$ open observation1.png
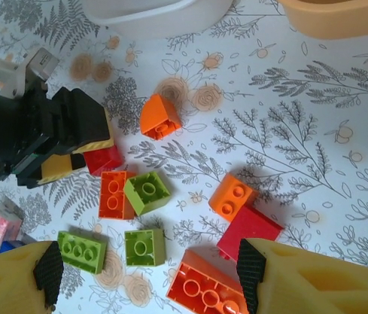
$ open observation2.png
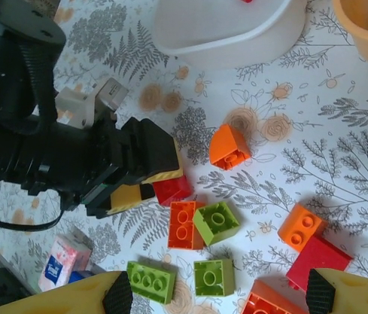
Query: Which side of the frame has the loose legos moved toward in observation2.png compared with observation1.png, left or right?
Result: right
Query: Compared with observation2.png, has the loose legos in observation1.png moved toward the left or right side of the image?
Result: left
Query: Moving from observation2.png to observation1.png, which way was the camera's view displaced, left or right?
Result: right
